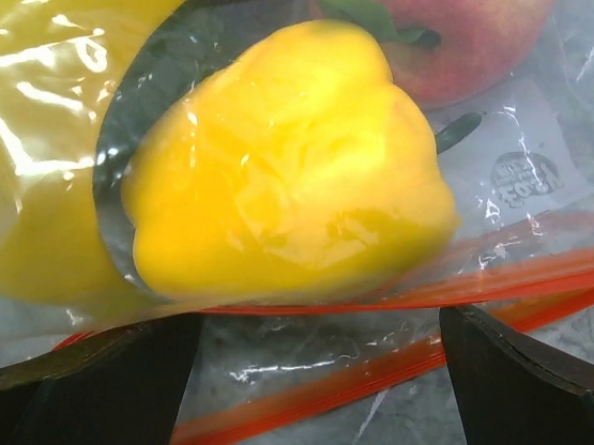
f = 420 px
Before grasping the zip strip located at <538, 273>, does the gripper need to go left?
No.
How far must the jaws travel forward to reach the level of the zip strip located at <538, 273>?
0.5 in.
